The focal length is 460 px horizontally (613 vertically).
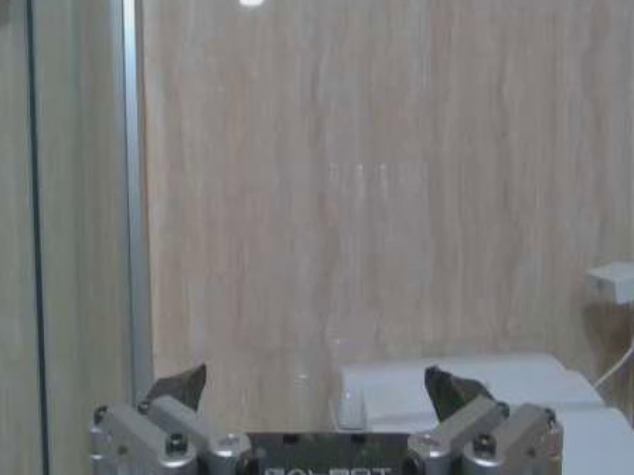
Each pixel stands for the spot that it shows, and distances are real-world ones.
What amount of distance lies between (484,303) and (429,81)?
38.1 cm

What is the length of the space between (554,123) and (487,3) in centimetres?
24.5

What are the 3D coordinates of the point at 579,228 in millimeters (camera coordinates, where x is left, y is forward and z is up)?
(-578, 1039, 15)

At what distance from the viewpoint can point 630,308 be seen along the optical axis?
104.1 cm

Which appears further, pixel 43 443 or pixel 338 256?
pixel 338 256

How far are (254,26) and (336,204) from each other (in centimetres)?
32.6

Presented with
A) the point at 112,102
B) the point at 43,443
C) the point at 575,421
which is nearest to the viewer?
the point at 43,443

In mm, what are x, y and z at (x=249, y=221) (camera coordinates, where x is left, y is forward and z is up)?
(145, 959, 26)

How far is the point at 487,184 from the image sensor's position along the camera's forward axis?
1.01m

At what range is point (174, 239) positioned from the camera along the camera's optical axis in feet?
3.11

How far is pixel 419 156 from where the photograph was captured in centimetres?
99.3

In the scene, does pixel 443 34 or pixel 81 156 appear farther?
pixel 443 34

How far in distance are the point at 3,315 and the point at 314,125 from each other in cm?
61.8

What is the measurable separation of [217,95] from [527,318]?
0.76 meters

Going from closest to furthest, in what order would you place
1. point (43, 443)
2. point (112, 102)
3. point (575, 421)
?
point (43, 443) < point (575, 421) < point (112, 102)

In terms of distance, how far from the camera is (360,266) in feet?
3.24

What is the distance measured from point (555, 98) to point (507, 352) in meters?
0.43

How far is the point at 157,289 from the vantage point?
948 mm

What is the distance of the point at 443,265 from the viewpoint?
1008 millimetres

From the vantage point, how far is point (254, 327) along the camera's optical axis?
3.157 ft

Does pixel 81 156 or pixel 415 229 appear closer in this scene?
pixel 81 156

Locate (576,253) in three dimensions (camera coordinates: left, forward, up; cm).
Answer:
(-57.2, 104.0, -2.7)

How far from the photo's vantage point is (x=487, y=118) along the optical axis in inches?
39.63
